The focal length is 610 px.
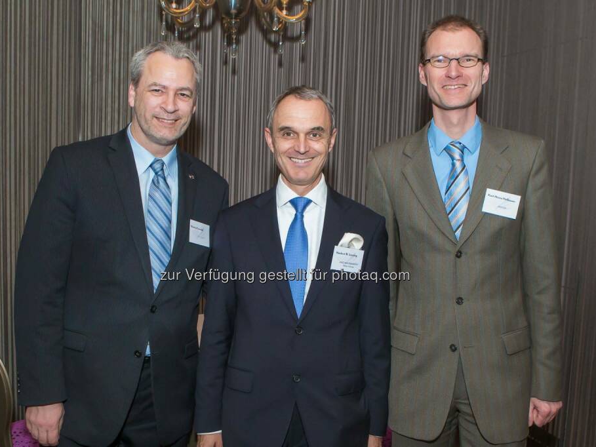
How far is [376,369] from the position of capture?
1913 mm

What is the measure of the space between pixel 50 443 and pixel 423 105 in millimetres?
3509

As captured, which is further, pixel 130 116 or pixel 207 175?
pixel 130 116

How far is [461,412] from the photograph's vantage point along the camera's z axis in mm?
2002

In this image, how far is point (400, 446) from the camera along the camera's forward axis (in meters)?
2.04

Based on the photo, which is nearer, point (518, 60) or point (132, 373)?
point (132, 373)

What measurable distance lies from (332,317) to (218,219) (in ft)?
1.67

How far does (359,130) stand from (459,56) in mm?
2534

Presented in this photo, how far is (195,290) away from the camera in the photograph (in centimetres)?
207

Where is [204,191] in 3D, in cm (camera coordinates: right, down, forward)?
(-34, -12, 219)

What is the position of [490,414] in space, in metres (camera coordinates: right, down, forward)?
(0.61, 0.61, 1.93)

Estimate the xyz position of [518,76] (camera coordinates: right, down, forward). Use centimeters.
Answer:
(140, -93, 386)

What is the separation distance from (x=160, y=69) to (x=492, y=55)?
2.76 meters

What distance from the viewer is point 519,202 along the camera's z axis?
6.39 ft

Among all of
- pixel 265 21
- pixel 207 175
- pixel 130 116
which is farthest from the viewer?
pixel 130 116

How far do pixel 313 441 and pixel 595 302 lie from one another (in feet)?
6.60

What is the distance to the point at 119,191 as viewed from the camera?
77.5 inches

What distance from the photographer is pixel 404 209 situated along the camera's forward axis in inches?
80.0

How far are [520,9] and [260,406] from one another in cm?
317

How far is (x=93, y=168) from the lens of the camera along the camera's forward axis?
1.96m

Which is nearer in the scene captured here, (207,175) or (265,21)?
(207,175)

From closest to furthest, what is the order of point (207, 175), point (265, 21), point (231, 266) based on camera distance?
point (231, 266) → point (207, 175) → point (265, 21)

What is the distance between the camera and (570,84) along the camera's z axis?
335 centimetres
